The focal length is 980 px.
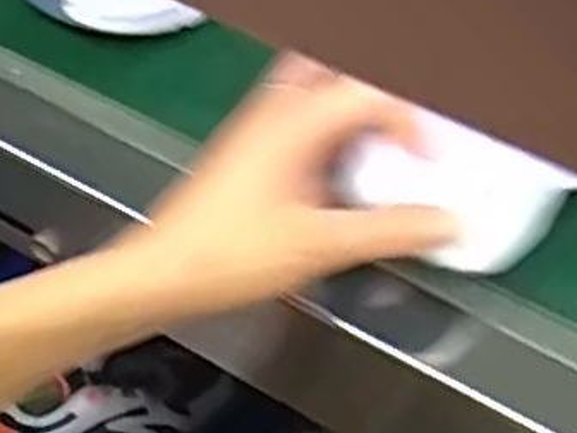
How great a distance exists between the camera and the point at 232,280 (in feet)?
1.178

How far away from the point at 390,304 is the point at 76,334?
0.517 ft

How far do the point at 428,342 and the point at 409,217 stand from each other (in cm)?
10.3

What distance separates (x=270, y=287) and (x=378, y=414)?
0.450m

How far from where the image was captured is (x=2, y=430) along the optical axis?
2.360ft

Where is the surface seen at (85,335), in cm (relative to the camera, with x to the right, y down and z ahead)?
(-7.5, 4.4, 35.3)

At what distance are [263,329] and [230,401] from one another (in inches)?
2.74

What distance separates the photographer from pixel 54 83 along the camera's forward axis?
486mm

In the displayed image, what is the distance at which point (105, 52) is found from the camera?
0.520m

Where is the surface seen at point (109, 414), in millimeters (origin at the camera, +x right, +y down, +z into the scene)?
(-140, 155, 749)

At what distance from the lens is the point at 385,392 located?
2.586 ft

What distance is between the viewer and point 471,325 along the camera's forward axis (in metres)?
0.447

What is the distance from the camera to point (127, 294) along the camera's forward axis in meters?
0.350

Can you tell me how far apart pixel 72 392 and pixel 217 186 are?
41.4 centimetres

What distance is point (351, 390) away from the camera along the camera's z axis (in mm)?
789

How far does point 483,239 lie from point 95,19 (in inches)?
8.71

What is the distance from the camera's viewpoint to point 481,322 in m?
0.448

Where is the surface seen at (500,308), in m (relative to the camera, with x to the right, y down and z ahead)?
(0.091, 0.040, 0.444)
